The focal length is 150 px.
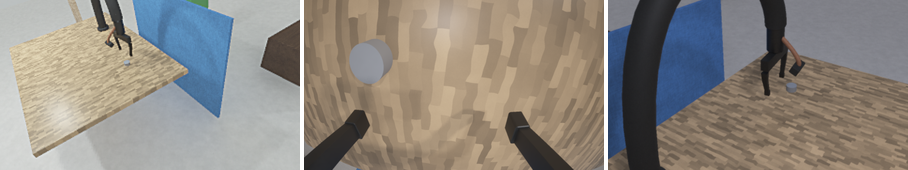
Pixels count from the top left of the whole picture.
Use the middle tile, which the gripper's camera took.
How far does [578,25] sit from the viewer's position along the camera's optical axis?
0.098 metres

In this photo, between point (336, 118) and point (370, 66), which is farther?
point (336, 118)

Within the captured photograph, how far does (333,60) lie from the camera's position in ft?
0.401

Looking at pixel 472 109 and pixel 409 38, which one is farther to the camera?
pixel 472 109

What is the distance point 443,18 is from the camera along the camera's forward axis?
10.6 cm

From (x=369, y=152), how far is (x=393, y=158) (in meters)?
0.042

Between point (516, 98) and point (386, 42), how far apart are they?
12.9 cm

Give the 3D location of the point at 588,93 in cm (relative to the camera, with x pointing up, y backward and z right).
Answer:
(-1.1, -13.0, 16.5)

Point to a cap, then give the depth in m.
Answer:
[371,60], 0.103 m

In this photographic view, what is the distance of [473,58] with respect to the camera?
0.119m

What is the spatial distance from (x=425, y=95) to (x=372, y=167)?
7.59 inches

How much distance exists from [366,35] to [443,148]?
14.8cm

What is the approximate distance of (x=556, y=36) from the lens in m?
0.106

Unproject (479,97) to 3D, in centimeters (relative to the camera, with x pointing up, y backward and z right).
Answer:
(-1.1, -13.5, 2.3)

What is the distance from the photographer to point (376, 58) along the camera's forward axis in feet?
0.334

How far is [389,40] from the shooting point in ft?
0.373

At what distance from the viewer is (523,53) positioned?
0.115 metres

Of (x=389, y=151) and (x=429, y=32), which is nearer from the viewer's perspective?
(x=429, y=32)
